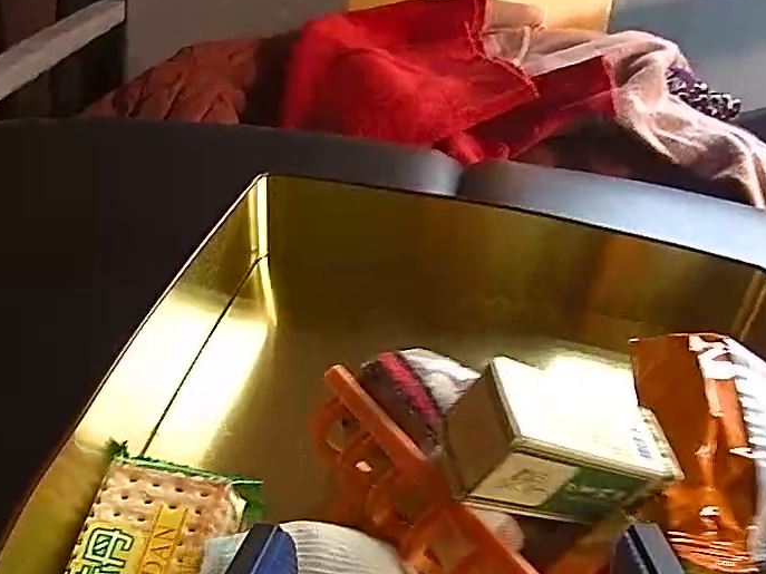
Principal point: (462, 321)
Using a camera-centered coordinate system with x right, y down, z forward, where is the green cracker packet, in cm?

-10.3, 6.6, 19.7

